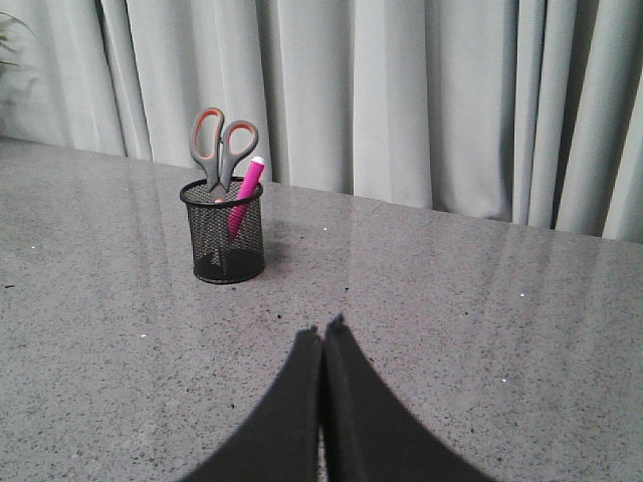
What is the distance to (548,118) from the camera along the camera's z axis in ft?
2.10

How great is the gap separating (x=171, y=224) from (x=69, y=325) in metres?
0.24

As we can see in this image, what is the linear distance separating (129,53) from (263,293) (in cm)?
59.9

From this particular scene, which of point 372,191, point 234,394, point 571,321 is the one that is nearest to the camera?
point 234,394

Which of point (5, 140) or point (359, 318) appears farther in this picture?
point (5, 140)

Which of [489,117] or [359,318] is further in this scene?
[489,117]

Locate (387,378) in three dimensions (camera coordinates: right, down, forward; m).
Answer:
(0.050, 0.120, 0.402)

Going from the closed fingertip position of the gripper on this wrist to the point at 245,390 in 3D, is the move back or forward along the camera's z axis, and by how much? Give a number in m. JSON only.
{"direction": "forward", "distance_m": 0.271}

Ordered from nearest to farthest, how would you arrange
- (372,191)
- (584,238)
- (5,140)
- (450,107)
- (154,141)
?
(584,238), (450,107), (372,191), (154,141), (5,140)

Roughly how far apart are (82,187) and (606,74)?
0.79 m

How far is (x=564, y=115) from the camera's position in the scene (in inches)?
25.42

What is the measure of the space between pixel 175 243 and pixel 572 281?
471mm

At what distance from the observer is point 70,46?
954 mm

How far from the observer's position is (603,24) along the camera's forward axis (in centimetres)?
58.8

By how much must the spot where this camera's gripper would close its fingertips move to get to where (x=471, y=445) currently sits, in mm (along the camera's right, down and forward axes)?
(100, 115, 223)

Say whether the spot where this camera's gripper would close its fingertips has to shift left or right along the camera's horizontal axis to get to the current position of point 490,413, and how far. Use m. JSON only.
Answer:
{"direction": "right", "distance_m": 0.122}

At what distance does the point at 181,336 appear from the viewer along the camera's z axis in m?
0.45

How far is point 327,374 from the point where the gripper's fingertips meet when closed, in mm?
27

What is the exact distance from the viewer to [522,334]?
1.486 ft

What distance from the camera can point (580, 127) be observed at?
0.64 meters

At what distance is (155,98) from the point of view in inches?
35.11

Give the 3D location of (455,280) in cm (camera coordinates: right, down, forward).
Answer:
(14.4, 5.5, 54.5)

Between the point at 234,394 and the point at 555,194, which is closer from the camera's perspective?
the point at 234,394

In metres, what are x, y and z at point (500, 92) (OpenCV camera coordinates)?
(0.235, -0.184, 0.663)

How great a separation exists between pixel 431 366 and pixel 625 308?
22.6cm

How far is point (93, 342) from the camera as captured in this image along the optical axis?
0.45 m

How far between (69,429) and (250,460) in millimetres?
355
